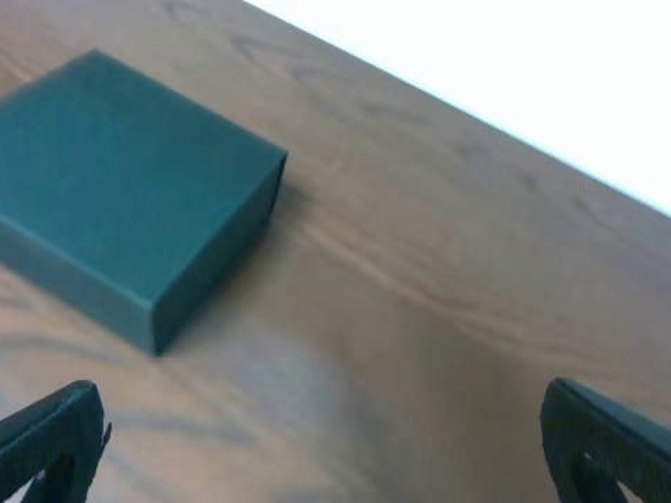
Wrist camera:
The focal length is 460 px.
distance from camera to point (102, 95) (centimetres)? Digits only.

36.1

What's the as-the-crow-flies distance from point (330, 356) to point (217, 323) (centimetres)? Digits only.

9.7

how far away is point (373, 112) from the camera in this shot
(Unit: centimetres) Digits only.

59.6

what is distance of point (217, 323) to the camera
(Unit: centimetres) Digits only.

36.7

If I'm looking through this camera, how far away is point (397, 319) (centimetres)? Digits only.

41.8

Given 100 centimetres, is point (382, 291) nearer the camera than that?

yes

